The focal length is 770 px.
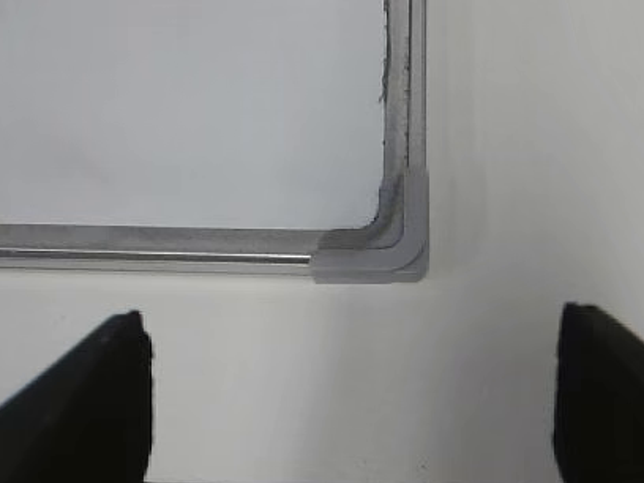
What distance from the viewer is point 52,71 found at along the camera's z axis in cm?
36.0

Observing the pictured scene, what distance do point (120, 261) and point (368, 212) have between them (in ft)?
0.34

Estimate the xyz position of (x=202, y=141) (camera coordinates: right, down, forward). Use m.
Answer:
(-0.051, -0.043, 0.334)

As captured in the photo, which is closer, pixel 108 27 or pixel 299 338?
pixel 299 338

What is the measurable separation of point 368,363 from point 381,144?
0.09 metres

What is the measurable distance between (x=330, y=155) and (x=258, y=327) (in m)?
0.08

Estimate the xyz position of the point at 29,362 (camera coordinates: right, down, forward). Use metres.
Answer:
(-0.115, 0.047, 0.317)

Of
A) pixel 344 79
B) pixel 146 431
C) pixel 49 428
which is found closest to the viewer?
pixel 49 428

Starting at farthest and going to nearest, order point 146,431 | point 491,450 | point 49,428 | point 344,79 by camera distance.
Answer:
point 344,79 → point 491,450 → point 146,431 → point 49,428

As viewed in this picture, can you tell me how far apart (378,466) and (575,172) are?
0.462 feet

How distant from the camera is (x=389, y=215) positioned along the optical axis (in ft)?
1.00

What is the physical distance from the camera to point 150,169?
1.095 feet

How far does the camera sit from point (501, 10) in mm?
349

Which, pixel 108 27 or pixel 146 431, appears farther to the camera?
pixel 108 27

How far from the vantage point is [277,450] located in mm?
291

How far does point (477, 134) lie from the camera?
1.072 feet

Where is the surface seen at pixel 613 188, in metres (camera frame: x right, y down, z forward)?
(0.118, -0.021, 0.309)

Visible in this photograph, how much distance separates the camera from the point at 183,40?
0.36m

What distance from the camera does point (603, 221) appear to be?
0.30 metres

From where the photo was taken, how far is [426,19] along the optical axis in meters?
0.35

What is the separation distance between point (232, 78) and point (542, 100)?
13.6 centimetres

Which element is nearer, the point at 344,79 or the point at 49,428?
the point at 49,428

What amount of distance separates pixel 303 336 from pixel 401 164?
3.13 inches
